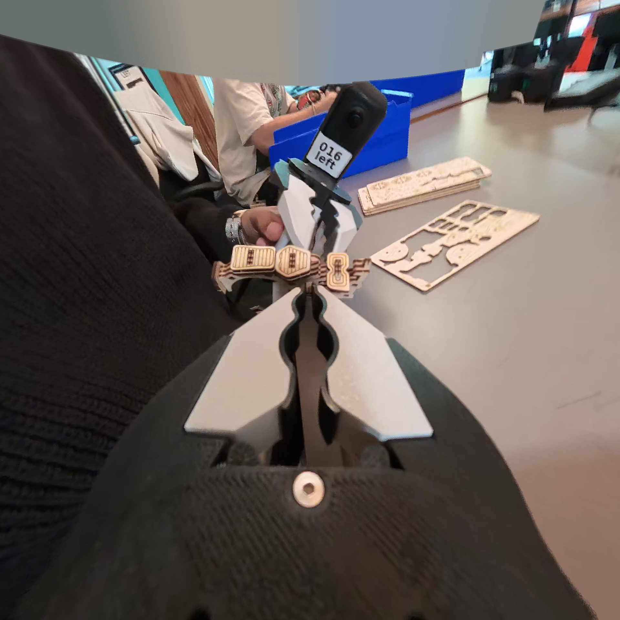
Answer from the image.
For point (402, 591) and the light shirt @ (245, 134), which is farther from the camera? the light shirt @ (245, 134)
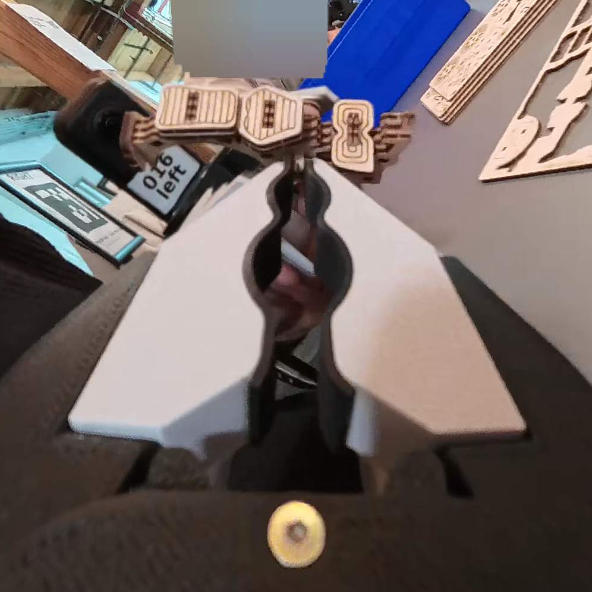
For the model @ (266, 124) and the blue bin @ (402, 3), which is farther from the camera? the blue bin
